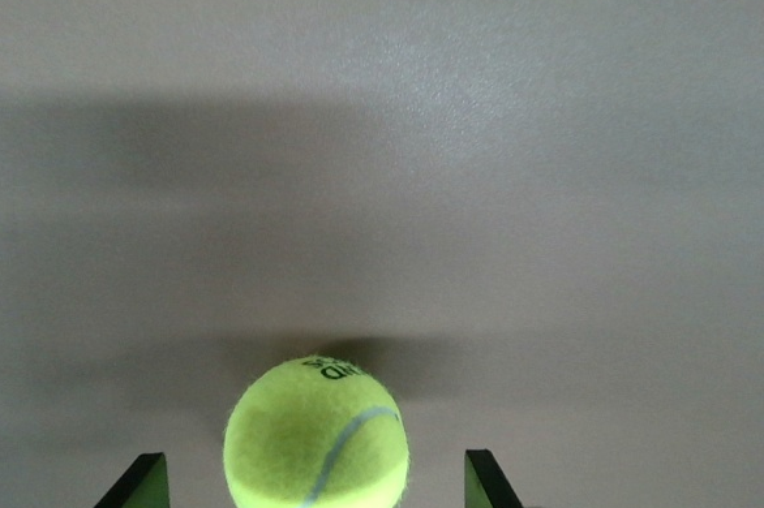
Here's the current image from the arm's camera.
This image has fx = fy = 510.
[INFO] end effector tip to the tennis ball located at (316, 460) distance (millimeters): 2
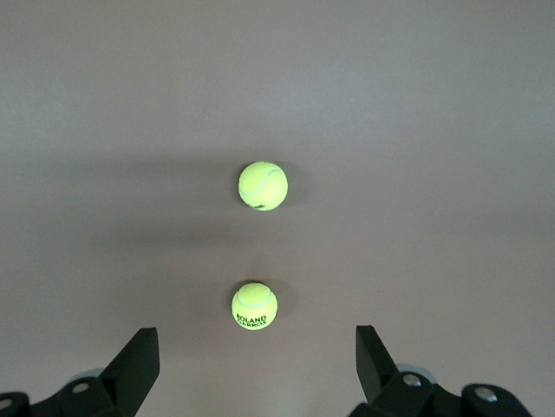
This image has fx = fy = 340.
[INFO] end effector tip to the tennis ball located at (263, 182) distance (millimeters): 299
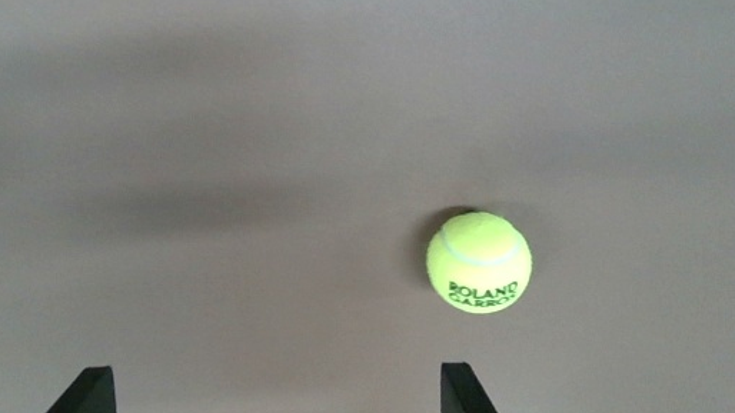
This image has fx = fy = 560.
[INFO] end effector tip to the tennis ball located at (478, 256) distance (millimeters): 235
